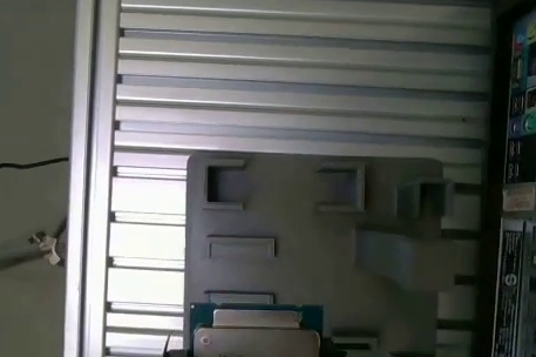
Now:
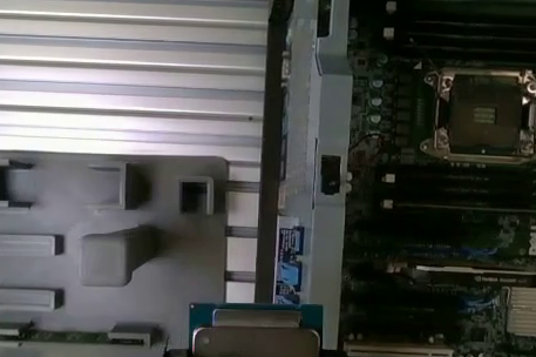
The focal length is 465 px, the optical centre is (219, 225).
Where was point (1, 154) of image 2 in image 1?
[211, 154]
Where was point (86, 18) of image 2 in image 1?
[299, 16]
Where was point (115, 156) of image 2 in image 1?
[330, 158]
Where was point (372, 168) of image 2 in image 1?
out of view
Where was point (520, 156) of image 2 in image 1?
out of view
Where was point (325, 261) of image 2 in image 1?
out of view
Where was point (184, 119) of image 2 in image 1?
[399, 120]
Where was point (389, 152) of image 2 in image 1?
out of view
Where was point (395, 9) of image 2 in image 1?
out of view
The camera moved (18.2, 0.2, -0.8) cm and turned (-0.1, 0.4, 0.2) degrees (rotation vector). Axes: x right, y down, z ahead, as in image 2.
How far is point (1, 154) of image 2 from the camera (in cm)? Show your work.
Match in image 1: (211, 154)
Lens distortion: small
Without the rotation = (211, 154) rotated by (0.1, -0.4, -0.2) degrees = (208, 153)
Parallax in x = 208 - 1 = 207 px
Pixels from centre = 208 - 219 = -11 px
Depth = (focal length * move right - pixels from centre * move ahead) / parallax = (465 * 18.2 - (-11) * (-0.8)) / 207 = (8463 - 8.8) / 207 = 8454.2 / 207 = 40.8 cm
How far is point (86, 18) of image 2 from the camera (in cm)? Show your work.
Match in image 1: (299, 16)
Lens distortion: small
Without the rotation = (299, 16) rotated by (0.1, -0.4, -0.2) degrees = (295, 15)
Parallax in x = 295 - 86 = 209 px
Pixels from centre = 295 - 219 = 76 px
Depth = (focal length * move right - pixels from centre * move ahead) / parallax = (465 * 18.2 - 76 * (-0.8)) / 209 = (8463 - (-60.8)) / 209 = 8523.8 / 209 = 40.8 cm
